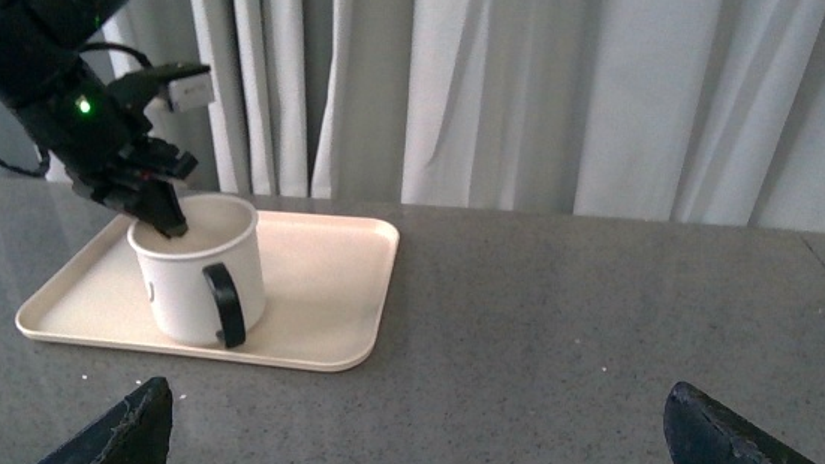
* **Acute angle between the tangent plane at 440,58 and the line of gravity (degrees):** 6
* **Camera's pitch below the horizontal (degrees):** 29
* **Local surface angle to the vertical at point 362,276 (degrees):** 89
